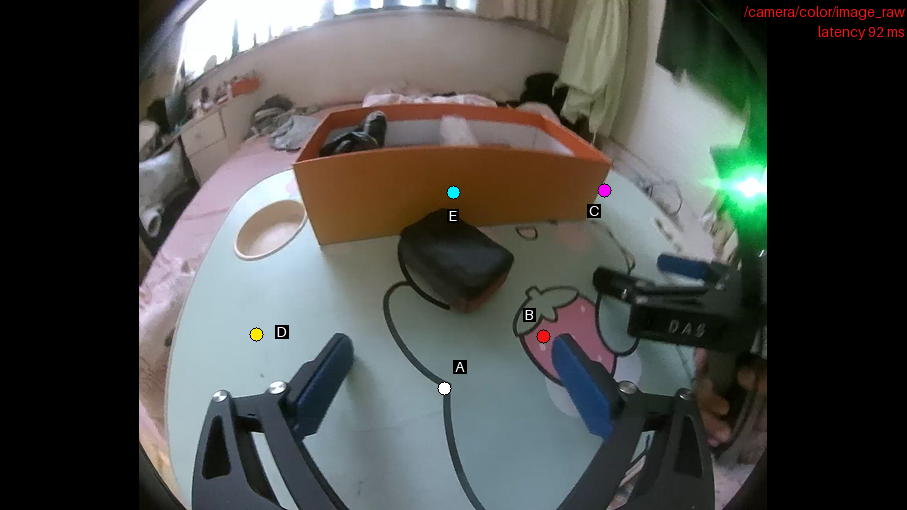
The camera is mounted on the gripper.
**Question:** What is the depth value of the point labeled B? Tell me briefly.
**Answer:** 12.4 centimetres.

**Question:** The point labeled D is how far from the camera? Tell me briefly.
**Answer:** Approximately 10.6 centimetres.

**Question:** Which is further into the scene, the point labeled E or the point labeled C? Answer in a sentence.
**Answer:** The point labeled C, it's more distant.

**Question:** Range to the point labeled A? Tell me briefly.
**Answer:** Approximately 10.3 centimetres.

